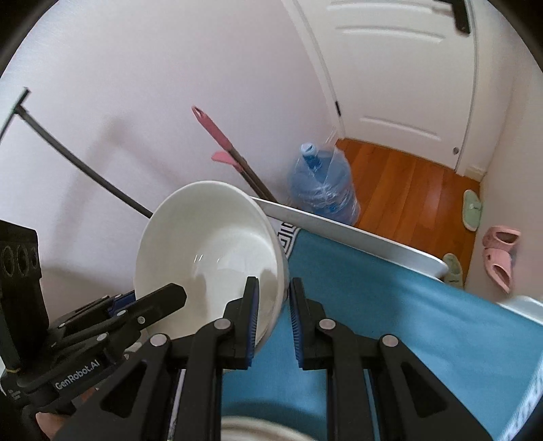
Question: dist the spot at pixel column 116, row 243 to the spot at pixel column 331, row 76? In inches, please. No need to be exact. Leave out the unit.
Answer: 48

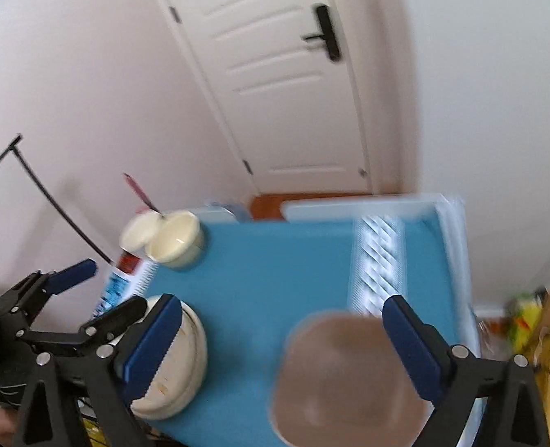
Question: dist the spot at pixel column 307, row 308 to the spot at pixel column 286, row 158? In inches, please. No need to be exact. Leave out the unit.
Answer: 51

